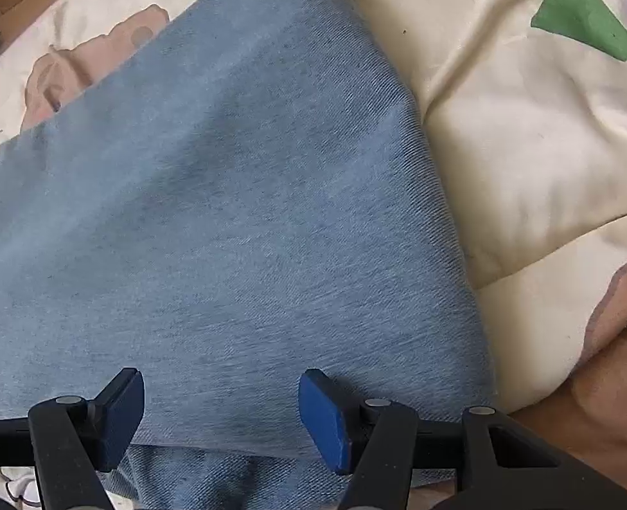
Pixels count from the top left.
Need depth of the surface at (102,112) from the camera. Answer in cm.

Roughly 28.8 cm

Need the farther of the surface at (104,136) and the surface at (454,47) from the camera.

The surface at (104,136)

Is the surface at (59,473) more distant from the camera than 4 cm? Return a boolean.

True

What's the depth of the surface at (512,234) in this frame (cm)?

Roughly 18.9 cm

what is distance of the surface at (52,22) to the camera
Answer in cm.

Roughly 42.0 cm

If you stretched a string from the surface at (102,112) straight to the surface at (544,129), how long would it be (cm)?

Roughly 26.4 cm

